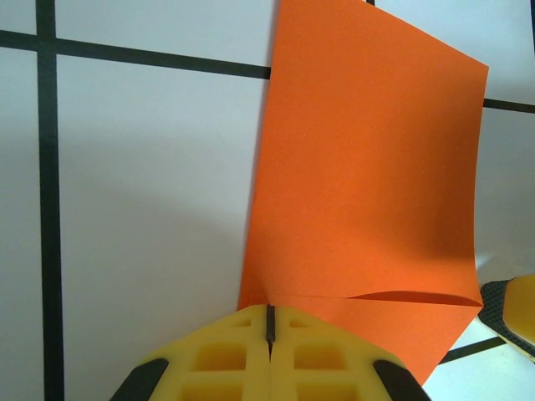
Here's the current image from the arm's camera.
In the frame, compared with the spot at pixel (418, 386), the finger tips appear higher.
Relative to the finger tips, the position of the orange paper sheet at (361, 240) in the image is higher.
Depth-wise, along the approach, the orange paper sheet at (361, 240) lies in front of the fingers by 0.023 metres.
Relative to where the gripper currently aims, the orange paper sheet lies 0.030 metres right and 0.013 metres up.
